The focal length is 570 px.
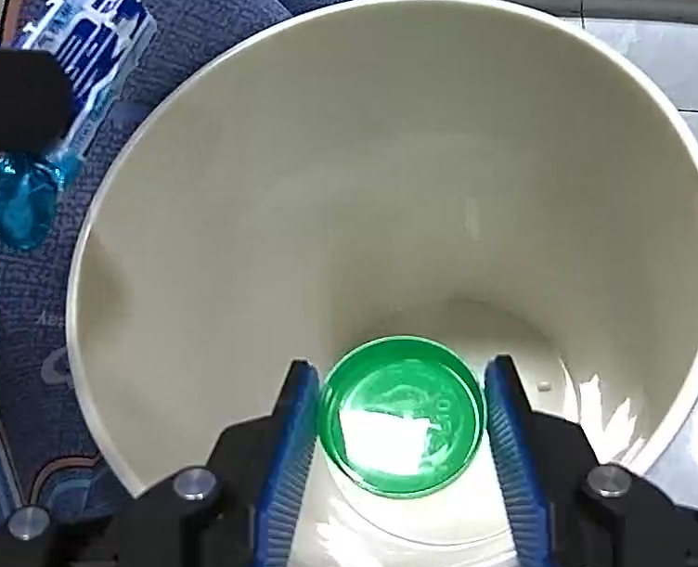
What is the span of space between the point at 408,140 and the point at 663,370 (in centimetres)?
14.7

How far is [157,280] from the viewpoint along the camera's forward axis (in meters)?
0.21

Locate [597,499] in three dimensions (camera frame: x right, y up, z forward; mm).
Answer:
(35, -33, 74)

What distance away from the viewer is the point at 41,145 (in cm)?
9.6

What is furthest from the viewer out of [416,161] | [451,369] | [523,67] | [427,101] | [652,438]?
[416,161]

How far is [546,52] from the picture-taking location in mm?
174

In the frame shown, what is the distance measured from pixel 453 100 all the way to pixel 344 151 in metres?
0.05

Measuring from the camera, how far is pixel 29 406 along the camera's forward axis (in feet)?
0.57

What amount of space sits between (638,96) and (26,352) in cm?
21.3

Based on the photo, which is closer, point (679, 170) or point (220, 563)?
point (220, 563)

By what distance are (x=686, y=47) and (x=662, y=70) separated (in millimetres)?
75

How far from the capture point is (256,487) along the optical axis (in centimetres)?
8.6

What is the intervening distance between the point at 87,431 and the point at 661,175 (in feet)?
0.72

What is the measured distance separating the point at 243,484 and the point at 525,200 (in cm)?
19.6

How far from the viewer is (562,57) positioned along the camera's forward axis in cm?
17.0

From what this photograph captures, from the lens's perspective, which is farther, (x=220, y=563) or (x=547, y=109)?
(x=547, y=109)

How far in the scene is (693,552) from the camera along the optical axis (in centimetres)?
6.6

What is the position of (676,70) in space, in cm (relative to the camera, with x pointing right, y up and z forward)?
(48.3, 31.0, 70.5)

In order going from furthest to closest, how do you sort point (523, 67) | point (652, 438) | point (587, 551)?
point (523, 67)
point (652, 438)
point (587, 551)

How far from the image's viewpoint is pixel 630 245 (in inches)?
7.17

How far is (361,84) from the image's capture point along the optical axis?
219 mm

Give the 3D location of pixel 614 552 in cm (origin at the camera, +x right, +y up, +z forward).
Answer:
(3.5, -3.8, 6.6)

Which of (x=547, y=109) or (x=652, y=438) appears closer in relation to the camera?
(x=652, y=438)
